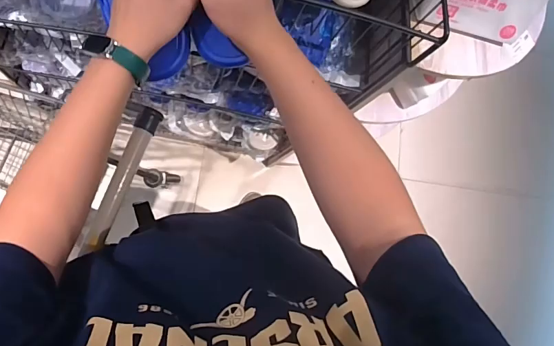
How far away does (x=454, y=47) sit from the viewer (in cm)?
60.9

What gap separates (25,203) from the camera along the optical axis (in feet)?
1.024

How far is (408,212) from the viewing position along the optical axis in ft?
1.283

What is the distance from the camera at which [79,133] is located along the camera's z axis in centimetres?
33.6

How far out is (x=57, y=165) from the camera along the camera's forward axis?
32.4cm

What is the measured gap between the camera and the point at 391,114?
88.3cm

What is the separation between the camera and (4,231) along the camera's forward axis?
309 mm

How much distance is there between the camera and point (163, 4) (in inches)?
14.21

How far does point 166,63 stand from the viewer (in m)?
0.410
